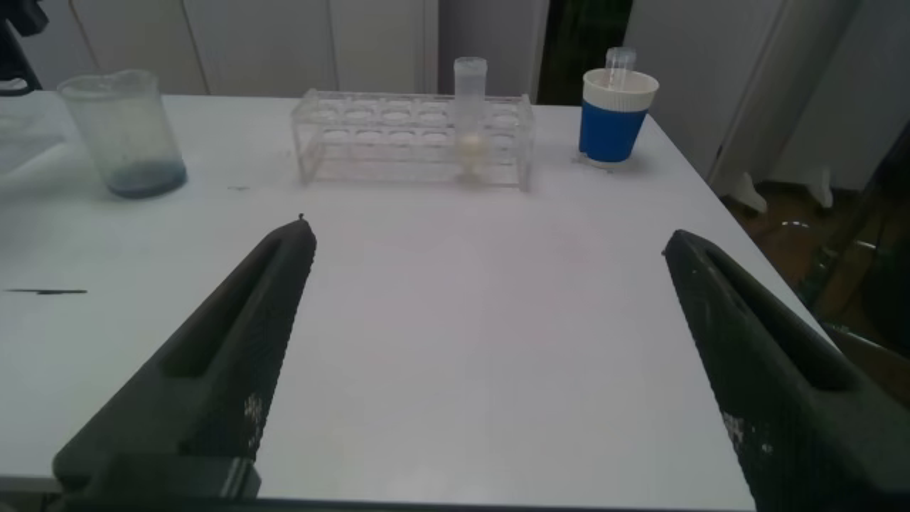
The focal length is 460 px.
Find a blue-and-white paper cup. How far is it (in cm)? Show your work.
Pixel: (614, 108)
Edge pixels: (581, 115), (642, 120)
Size in the image = √((642 − 581)² + (120 − 115)²) = 61 px
Physical size ≈ 6.4 cm
Distance from the camera = focal length × physical size ÷ size in the image = 460 × 6.4 ÷ 61 = 48.3 cm
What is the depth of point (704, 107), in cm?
149.3
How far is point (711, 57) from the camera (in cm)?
139.7
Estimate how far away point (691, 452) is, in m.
0.27
